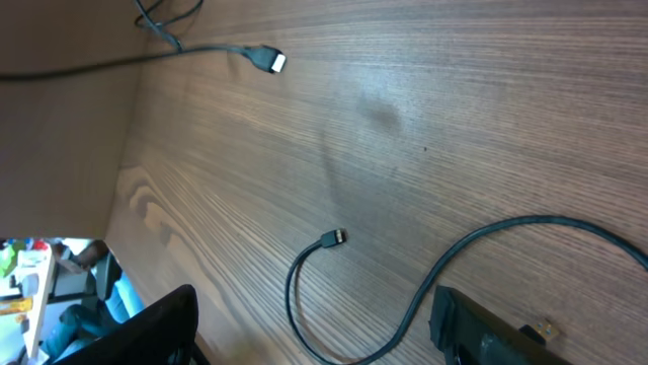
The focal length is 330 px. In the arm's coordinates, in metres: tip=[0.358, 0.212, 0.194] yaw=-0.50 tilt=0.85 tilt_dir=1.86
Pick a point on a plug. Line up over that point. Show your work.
Plug: pixel (334, 237)
Spot straight below the gripper: (488, 256)
Offset right in the image ≈ -0.145 m
Offset up in the image ≈ 0.009 m
Image right, in the arm's axes = (cos(yaw), sin(yaw)) = (cos(-0.50), sin(-0.50)) = (0.878, -0.479)
Image up, in the arm's axes = (-sin(yaw), cos(yaw)) = (0.479, 0.878)
Move = offset right × image right + offset up × image up = -0.145 × (0.878, -0.479) + 0.009 × (0.479, 0.878) = (-0.123, 0.077) m
Goal = tip + move = (0.358, 0.212) + (-0.123, 0.077) = (0.235, 0.289) m
Length of the move = √((-0.123)² + 0.077²) = 0.145 m
Already lined up (within 0.02 m)? 0.145 ≥ 0.02, so no
